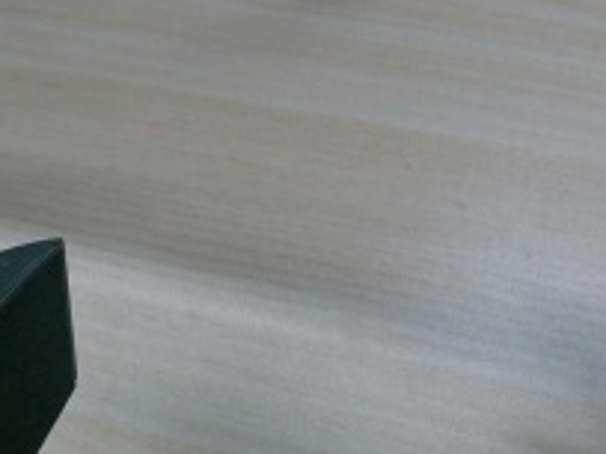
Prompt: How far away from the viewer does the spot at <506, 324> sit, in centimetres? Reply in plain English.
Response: The spot at <506, 324> appears at a camera distance of 12.6 cm.

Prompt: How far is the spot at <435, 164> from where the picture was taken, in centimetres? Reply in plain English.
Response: The estimated depth of the spot at <435, 164> from the camera is 14.7 cm.

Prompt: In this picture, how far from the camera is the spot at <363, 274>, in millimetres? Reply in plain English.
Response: The spot at <363, 274> appears at a camera distance of 133 mm.

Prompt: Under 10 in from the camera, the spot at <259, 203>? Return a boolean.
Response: true

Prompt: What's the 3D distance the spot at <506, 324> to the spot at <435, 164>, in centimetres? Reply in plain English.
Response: The 3D distance between the spot at <506, 324> and the spot at <435, 164> comes to 4.0 cm.

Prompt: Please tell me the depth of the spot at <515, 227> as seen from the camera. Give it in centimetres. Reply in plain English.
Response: Measured from the camera, the spot at <515, 227> is 13.7 cm away.

